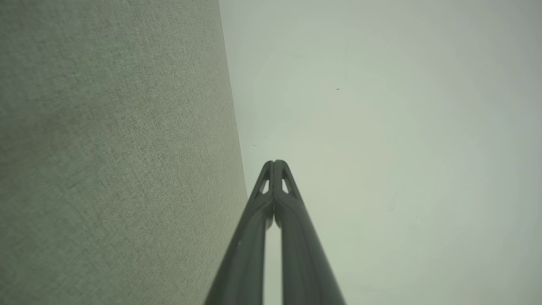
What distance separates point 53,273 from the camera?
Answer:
About 11.2 centimetres
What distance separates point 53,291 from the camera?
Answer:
About 11.1 centimetres
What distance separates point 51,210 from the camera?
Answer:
About 11.2 centimetres
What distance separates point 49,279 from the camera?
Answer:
About 11.0 centimetres
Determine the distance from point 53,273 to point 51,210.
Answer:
About 3.8 centimetres
